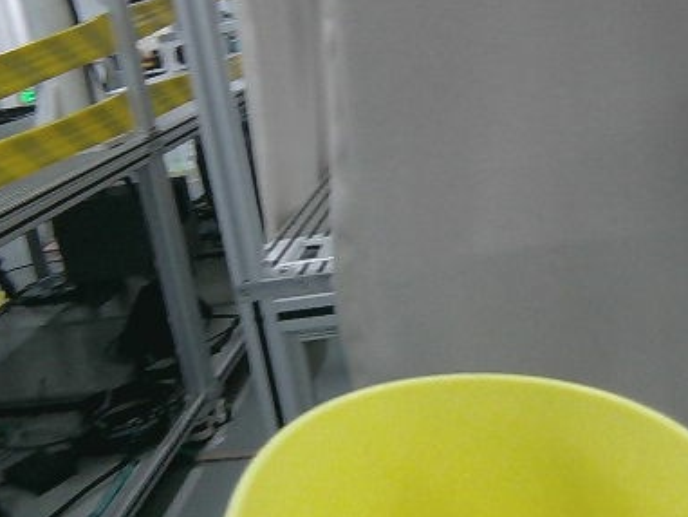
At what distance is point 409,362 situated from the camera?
832 mm

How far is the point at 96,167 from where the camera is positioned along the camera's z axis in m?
1.789

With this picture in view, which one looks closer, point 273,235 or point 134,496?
point 273,235

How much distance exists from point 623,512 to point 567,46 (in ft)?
2.116

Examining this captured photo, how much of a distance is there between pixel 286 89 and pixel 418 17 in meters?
0.350

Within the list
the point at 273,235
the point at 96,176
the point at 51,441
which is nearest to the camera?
the point at 273,235

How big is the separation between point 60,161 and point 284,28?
2.944 ft

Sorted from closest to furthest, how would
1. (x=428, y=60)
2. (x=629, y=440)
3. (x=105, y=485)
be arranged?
1. (x=629, y=440)
2. (x=428, y=60)
3. (x=105, y=485)

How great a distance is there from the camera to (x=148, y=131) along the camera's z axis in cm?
206.5

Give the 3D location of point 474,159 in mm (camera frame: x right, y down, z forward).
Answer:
(121, -92, 773)

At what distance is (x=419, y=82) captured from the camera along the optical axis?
755 millimetres

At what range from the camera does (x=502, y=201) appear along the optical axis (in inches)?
30.76

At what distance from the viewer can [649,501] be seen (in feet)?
0.486

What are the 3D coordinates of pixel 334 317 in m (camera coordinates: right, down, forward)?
(-0.009, 0.059, 0.854)

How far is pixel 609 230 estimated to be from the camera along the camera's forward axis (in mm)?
771

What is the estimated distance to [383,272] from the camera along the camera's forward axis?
808 millimetres

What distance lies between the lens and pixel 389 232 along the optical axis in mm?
796

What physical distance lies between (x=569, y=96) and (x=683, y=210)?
0.483 ft

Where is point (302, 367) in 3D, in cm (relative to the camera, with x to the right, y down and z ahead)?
(-4.3, 11.4, 89.3)

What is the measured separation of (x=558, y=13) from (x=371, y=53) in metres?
0.173

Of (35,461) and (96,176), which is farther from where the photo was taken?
(35,461)

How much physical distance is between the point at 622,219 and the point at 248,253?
0.368 m

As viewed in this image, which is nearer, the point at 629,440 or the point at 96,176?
the point at 629,440
